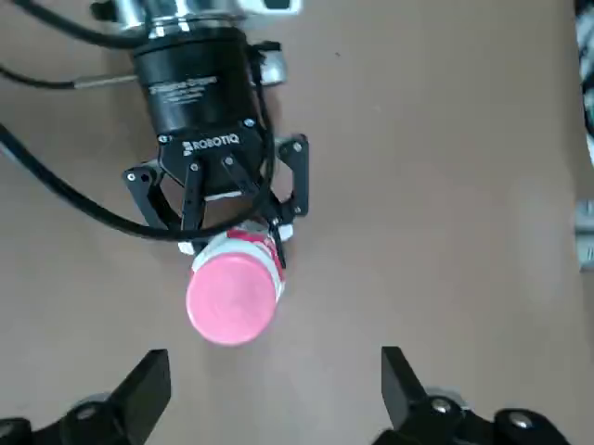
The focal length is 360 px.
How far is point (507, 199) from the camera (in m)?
0.410
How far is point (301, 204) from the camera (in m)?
0.277
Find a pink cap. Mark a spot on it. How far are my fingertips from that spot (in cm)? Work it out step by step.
Where the fingertips would meet: at (278, 349), depth ≈ 15.6 cm
Pink cap: at (232, 292), depth ≈ 17.2 cm
Forward = object depth − fingertip depth = 17.2 − 15.6 = 1.6 cm
Right of the fingertips ≈ -2.3 cm
Down from the fingertips ≈ -2.2 cm
Total distance = √(forward² + right² + down²) = √(1.6² + (-2.3)² + (-2.2)²) = 3.6 cm
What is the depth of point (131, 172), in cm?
24.7
